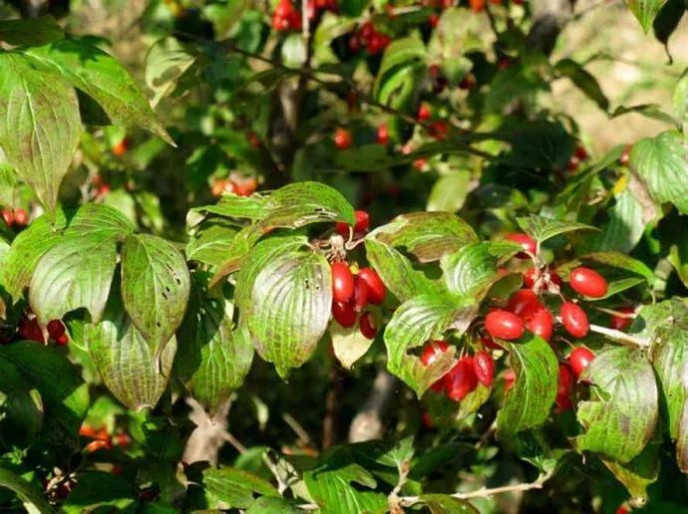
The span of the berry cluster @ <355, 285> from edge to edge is 2 centimeters.
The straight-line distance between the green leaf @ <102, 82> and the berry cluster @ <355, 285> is 13 centimeters.
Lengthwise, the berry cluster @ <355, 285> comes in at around 5 centimeters.
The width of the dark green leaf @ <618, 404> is 3 centimeters.
